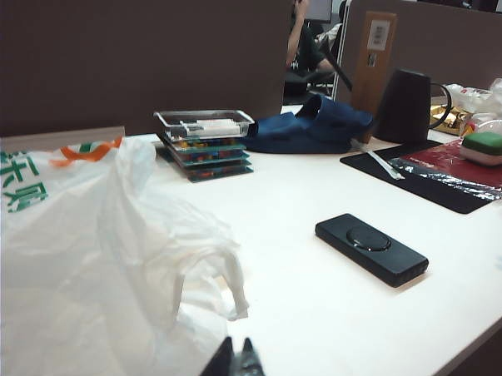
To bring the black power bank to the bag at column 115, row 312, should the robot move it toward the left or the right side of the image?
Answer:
left
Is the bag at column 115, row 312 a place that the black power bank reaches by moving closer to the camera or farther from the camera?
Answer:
closer
